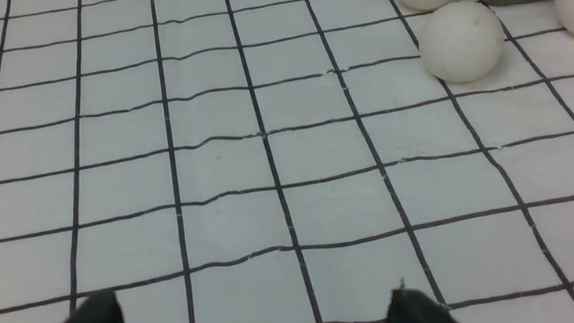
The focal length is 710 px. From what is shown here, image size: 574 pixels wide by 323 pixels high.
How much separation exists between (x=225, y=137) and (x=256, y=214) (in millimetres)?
56

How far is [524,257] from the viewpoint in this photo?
0.947 feet

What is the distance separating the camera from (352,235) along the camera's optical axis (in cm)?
30.2

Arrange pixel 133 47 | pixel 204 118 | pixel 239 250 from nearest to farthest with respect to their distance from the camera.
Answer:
pixel 239 250, pixel 204 118, pixel 133 47

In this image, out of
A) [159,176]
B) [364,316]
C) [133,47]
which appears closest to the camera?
[364,316]

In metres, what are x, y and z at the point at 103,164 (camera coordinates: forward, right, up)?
(0.345, -0.091, -0.001)

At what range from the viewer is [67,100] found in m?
0.385

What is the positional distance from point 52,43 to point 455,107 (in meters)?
0.243

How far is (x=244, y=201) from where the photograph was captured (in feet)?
1.050

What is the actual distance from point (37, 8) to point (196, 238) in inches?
9.50

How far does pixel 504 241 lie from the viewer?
0.968 ft

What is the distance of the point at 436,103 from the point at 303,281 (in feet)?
0.418

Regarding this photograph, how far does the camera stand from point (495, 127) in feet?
1.131

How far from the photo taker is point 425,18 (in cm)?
41.6

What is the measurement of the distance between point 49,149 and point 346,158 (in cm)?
15.2

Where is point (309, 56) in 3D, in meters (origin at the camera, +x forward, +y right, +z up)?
(0.399, 0.012, 0.059)

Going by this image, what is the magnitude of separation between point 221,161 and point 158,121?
0.048m

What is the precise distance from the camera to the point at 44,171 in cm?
34.5

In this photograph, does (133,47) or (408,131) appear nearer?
(408,131)

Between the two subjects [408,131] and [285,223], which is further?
[408,131]

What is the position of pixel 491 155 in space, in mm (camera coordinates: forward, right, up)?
(332, 93, 3)

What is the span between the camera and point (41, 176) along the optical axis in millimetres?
342

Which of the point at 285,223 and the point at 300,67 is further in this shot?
the point at 300,67
